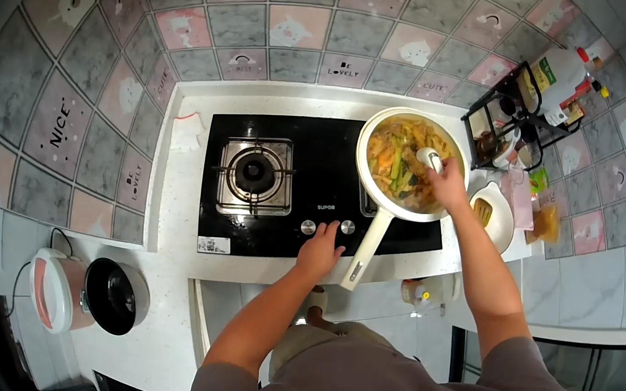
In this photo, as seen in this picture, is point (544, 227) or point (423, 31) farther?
point (544, 227)

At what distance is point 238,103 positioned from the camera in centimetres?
76.0

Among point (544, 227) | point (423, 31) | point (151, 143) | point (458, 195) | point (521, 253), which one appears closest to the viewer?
point (458, 195)

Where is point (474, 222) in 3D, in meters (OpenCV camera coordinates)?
(0.285, 0.053, 0.399)

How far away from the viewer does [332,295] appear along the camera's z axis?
4.490ft

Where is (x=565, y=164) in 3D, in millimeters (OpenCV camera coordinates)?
(903, -98, 597)

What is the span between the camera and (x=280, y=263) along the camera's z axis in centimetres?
68.9

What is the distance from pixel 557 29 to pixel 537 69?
0.495ft

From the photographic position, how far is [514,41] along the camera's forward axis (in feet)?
1.453

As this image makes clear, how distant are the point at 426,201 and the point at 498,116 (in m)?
0.415

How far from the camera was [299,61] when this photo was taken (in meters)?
0.650

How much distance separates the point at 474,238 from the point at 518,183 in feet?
1.684

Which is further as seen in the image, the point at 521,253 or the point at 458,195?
the point at 521,253

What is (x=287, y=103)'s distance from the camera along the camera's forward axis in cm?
78.6

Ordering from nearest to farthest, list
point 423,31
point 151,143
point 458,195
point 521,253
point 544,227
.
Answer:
point 458,195
point 423,31
point 151,143
point 544,227
point 521,253

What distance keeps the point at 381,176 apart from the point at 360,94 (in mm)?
320

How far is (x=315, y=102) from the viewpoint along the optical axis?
782 millimetres

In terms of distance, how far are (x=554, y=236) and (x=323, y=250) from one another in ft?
2.800

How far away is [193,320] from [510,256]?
116.7 centimetres

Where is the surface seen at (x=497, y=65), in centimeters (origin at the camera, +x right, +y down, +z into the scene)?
(53.5, -38.4, 54.9)

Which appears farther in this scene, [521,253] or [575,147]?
[521,253]

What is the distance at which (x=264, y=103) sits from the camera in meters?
0.774

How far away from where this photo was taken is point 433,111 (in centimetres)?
82.5
